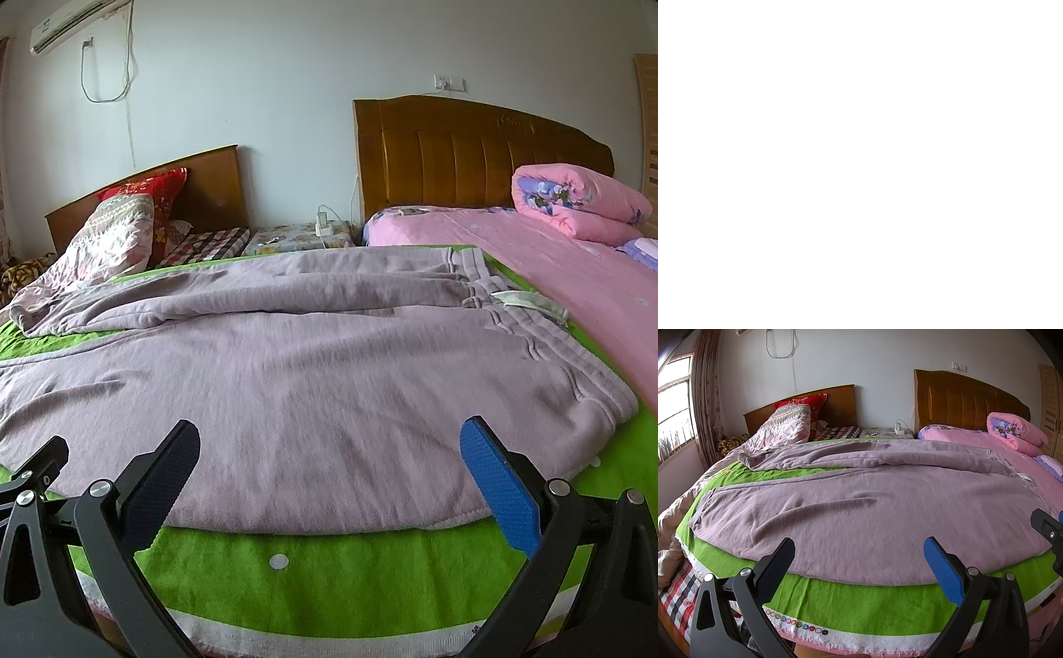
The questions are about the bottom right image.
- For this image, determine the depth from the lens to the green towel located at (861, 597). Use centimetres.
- 12.9 cm
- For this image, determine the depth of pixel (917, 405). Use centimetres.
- 125.1 cm
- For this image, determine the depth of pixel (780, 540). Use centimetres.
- 18.2 cm
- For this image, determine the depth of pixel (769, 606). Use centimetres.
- 11.5 cm
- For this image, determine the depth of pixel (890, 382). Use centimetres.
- 122.9 cm
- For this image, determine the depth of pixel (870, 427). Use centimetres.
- 153.3 cm
